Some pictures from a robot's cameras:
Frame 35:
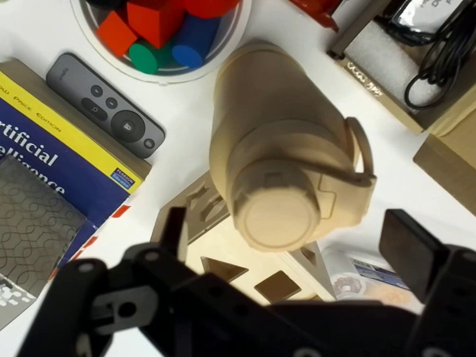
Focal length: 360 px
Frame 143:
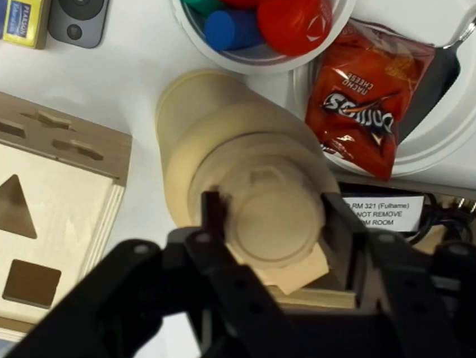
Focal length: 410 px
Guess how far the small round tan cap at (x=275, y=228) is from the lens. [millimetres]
157 mm
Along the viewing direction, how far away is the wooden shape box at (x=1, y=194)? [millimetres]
261 mm
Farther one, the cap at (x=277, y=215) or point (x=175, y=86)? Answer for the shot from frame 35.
point (x=175, y=86)
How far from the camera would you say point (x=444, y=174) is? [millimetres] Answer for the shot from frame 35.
362 mm
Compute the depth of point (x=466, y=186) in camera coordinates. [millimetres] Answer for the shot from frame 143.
495 mm
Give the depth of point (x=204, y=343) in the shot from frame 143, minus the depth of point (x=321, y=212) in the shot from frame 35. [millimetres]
-75 mm
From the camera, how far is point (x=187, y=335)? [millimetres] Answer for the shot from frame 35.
98 mm
